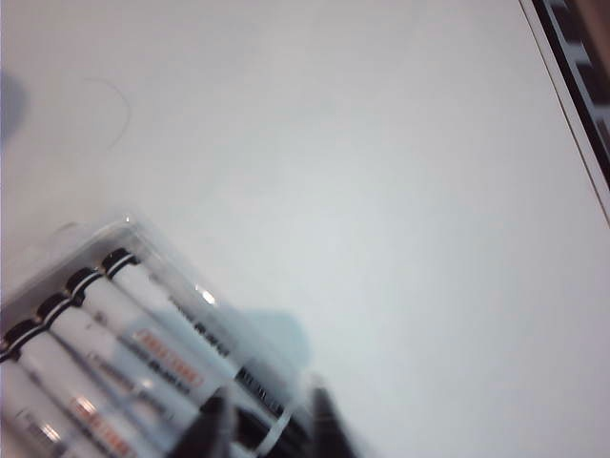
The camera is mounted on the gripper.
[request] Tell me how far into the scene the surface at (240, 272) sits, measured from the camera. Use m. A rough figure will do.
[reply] 0.23 meters
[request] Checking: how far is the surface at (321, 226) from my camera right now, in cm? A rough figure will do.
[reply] 25 centimeters
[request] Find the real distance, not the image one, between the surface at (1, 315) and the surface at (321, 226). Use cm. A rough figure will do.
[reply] 15 centimeters
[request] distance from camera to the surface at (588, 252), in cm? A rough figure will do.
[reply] 31 centimeters
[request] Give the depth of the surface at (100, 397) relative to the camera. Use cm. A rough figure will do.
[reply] 18 centimeters
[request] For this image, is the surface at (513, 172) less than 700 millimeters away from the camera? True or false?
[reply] true
